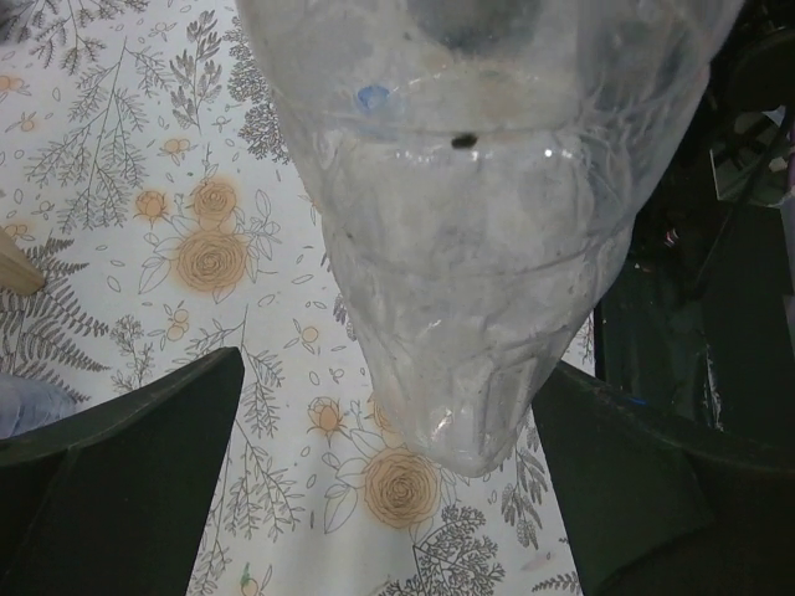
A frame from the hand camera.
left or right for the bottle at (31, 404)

Left.

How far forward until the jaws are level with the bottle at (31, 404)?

Around 30 millimeters.

